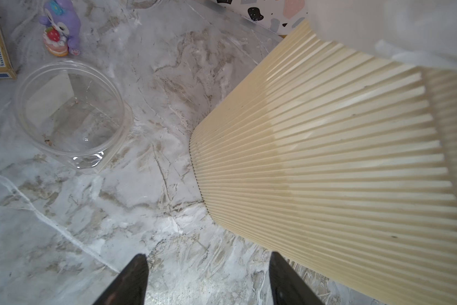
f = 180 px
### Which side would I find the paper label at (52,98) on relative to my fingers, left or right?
Should be left.

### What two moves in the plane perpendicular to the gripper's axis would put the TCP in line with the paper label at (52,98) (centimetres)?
Go 20.8 cm left and 4.3 cm up.

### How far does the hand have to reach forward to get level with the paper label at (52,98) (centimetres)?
19.1 cm in the pointing direction.

